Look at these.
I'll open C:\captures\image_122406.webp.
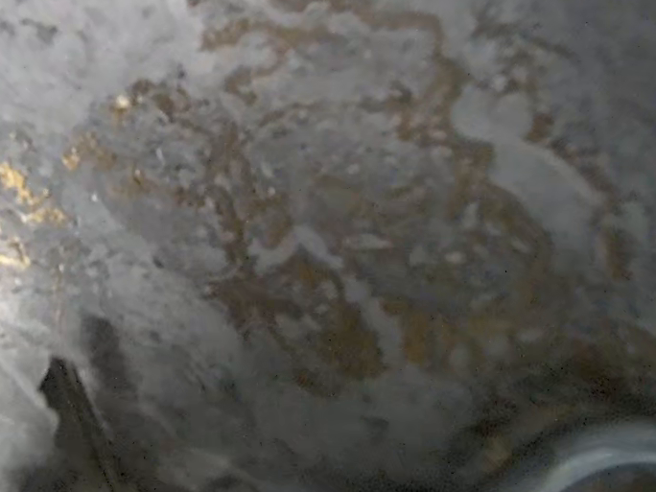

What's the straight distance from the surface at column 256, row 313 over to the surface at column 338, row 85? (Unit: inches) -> ~1.2 inches.
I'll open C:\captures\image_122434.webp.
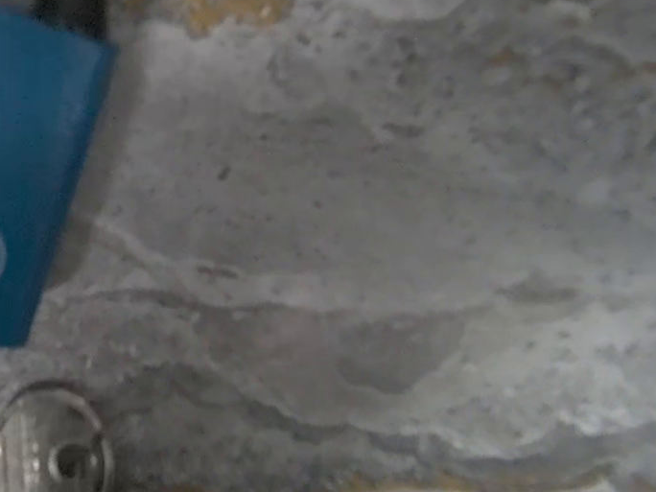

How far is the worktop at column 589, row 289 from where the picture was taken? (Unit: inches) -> ~4.0 inches.
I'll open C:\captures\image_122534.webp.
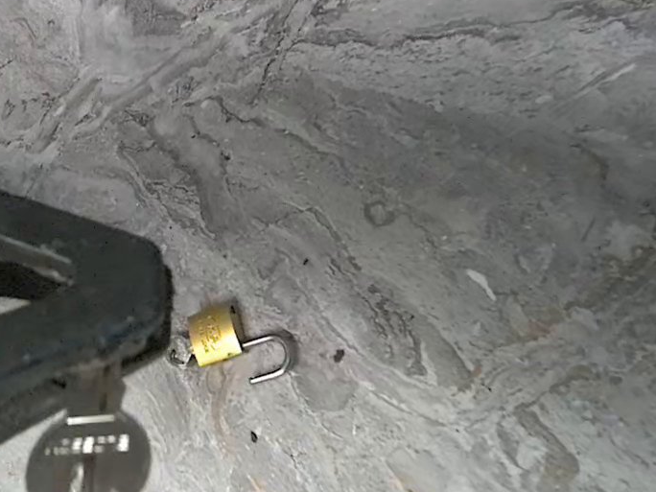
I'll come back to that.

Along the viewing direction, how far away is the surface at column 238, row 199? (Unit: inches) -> ~14.0 inches.
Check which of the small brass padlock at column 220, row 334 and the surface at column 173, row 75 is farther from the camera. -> The surface at column 173, row 75.
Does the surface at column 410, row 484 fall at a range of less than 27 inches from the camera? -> Yes.
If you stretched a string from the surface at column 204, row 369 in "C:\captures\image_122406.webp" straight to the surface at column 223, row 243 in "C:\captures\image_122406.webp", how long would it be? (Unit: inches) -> ~0.7 inches.
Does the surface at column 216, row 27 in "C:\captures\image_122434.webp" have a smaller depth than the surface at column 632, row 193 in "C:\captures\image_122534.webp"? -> Yes.
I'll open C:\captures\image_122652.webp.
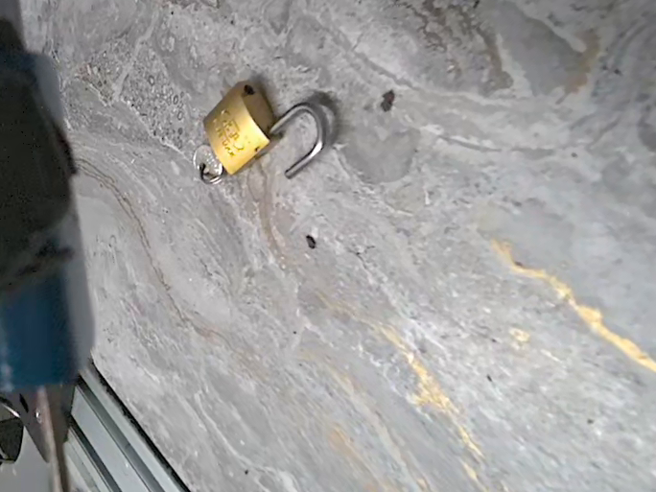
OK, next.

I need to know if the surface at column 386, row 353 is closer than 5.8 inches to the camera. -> No.
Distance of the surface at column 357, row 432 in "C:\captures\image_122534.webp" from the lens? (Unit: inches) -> ~11.8 inches.
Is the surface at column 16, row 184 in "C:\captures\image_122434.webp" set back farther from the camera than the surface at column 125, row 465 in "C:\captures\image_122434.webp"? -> No.
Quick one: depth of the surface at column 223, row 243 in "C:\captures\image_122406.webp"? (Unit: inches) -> ~3.5 inches.
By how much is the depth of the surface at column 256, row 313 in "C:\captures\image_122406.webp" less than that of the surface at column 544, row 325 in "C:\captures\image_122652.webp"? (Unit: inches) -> 4.0 inches.
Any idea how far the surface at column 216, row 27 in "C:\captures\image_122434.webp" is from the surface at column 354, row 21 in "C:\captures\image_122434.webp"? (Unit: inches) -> ~0.6 inches.
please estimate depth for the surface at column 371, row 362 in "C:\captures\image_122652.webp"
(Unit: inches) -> ~9.0 inches.
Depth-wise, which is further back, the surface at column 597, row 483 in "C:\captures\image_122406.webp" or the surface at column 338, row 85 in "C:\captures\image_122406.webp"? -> The surface at column 597, row 483 in "C:\captures\image_122406.webp".
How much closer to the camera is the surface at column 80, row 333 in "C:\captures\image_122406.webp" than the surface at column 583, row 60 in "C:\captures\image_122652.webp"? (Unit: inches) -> 3.6 inches.
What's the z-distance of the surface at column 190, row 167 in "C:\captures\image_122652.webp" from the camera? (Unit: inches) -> ~11.0 inches.
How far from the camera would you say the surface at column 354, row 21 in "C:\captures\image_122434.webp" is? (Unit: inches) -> ~3.1 inches.
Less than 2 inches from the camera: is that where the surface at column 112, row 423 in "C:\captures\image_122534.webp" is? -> No.
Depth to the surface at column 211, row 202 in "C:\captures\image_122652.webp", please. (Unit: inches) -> ~10.7 inches.
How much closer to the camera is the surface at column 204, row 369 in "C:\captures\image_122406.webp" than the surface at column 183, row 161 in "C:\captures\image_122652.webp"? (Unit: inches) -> 7.4 inches.
